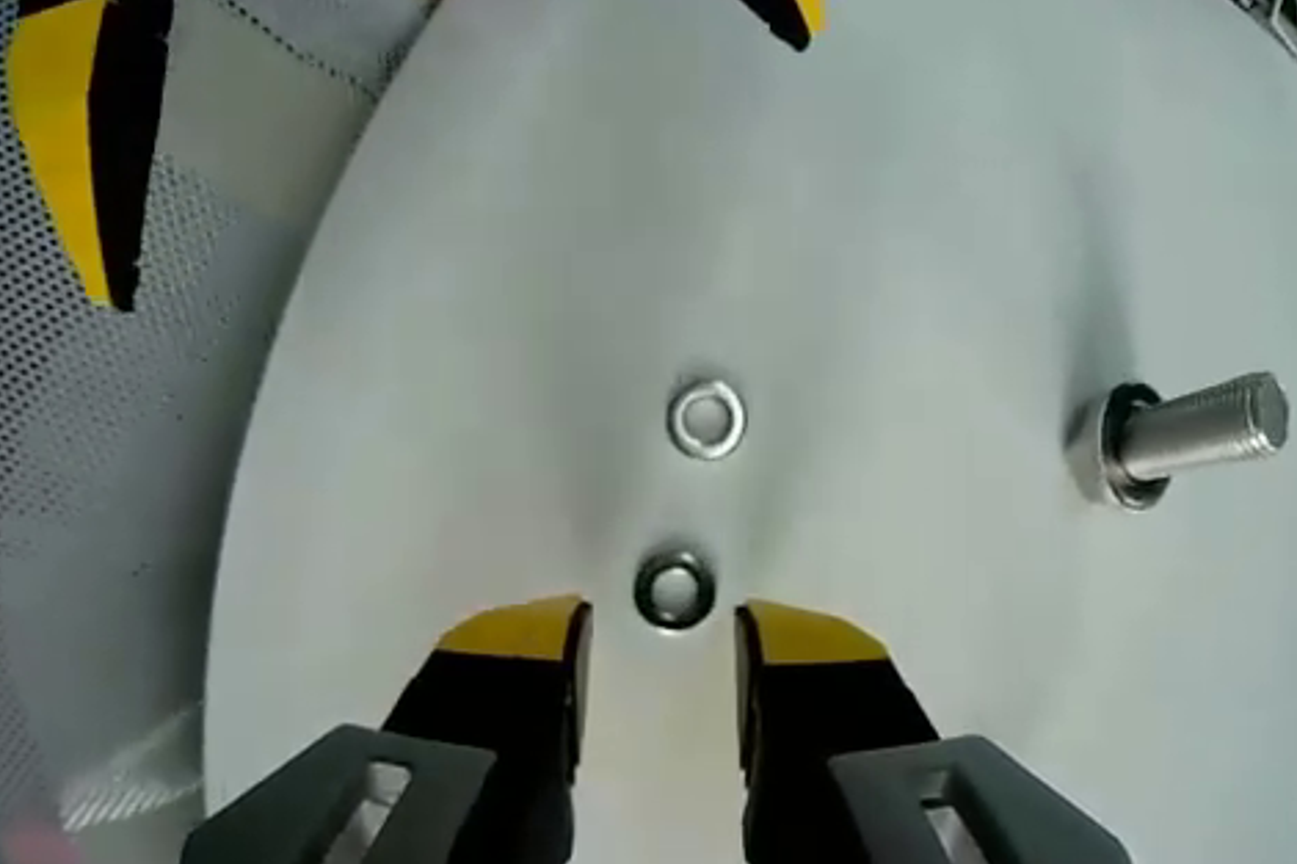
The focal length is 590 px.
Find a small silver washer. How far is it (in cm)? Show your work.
Position in the image: (699, 401)
Edges: (706, 379), (706, 459)
Size in the image = 459 - 379 = 80 px
True size ≈ 1.9 cm
Depth = focal length × true size / size in the image = 590 × 1.9 / 80 = 14.0 cm
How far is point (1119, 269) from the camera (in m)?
0.146
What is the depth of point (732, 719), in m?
0.119
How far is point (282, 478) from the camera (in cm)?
13.9
